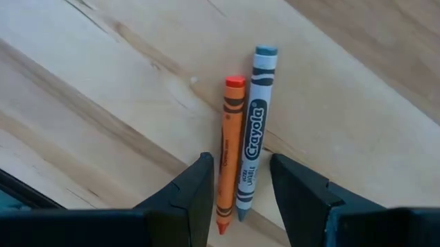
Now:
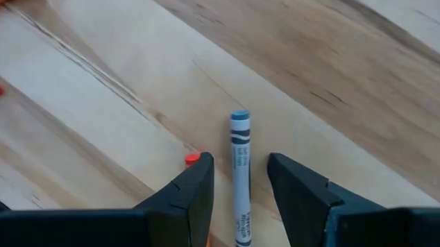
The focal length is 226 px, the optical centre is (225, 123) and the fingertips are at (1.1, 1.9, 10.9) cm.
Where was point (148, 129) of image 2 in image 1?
[112, 47]
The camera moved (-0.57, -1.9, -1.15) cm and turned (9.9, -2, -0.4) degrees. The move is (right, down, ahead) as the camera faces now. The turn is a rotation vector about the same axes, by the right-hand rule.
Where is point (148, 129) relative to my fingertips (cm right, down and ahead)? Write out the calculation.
In image 1: (112, 47)
Lens distortion: small
With the camera's turn undone = (112, 47) rotated by (-9.9, 2, 0.4) degrees = (126, 89)
Shift in y = 89 - 129 = -40 px
Pixels from centre = 89 - 123 = -34 px
Depth = (focal length · move down - pixels from centre · move ahead) / shift = (226 · (-1.9) - (-34) · (-1.15)) / (-40) = (-429.4 - 39.1) / (-40) = -468.5 / (-40) = 11.7 cm
Right of the camera = (x - centre x) · depth / focal length = (148 - 225) · 11.7 / 226 = -4.0 cm
Down from the camera = (y - centre y) · depth / focal length = (129 - 123) · 11.7 / 226 = 0.3 cm
From the fingertips = (right, down, depth) - fingertips = (-4.0, 0.3, 11.7) - (1.1, 1.9, 10.9) = (-5.1, -1.6, 0.8) cm
Between the fingers? no
